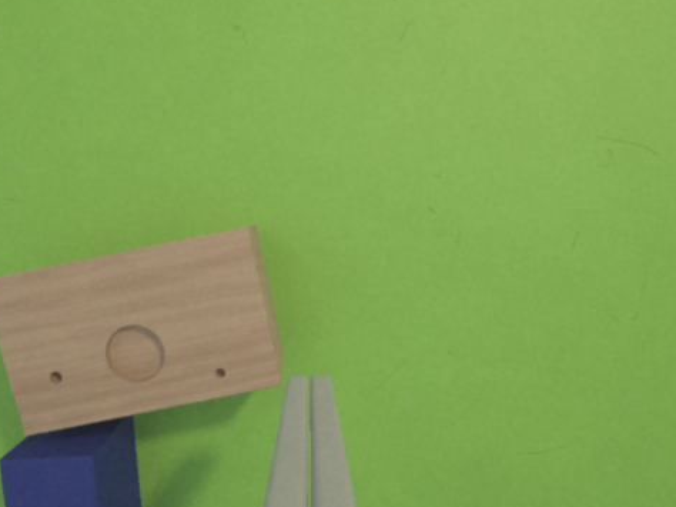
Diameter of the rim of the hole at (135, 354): 1.0 inches
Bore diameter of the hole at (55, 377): 0.2 inches
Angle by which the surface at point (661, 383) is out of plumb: 90°
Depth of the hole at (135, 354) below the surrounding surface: 0.2 inches
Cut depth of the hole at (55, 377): 0.2 inches
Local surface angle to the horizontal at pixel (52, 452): 88°
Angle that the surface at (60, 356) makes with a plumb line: 90°
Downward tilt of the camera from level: 83°
